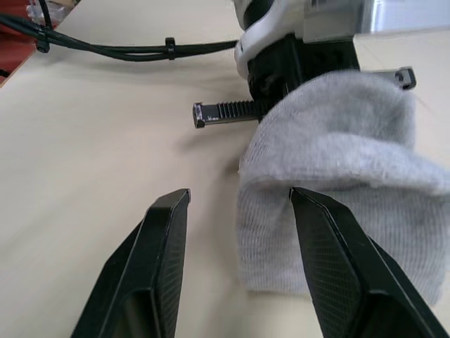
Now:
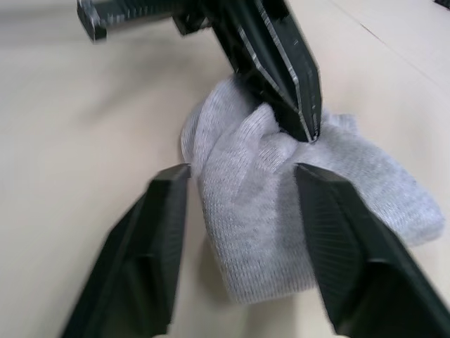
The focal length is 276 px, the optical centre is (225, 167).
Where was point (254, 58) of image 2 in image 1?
moved
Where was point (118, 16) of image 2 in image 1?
moved
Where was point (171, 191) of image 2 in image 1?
on the gripper
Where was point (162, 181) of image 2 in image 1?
on the gripper
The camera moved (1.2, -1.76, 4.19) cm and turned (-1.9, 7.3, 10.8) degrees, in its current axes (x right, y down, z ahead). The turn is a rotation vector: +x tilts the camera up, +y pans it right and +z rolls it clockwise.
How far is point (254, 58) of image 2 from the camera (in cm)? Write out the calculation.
In image 1: it moved, so can't triangulate
Depth by eye: about 10.9 cm
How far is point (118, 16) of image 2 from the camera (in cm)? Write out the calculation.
In image 1: it moved, so can't triangulate
Depth by eye: about 10.2 cm
